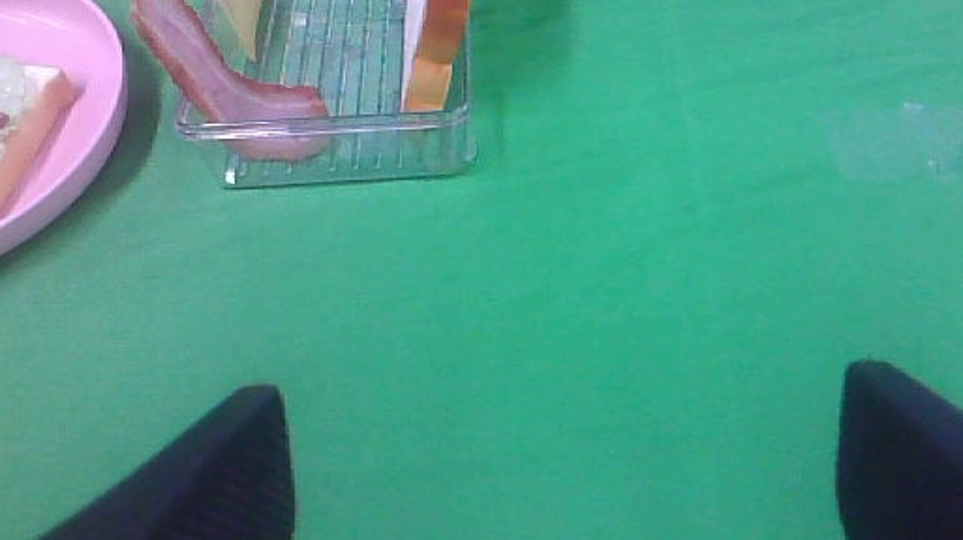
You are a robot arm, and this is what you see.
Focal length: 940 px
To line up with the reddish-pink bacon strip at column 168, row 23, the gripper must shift left.
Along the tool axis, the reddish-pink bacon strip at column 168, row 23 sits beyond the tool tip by 323 mm.
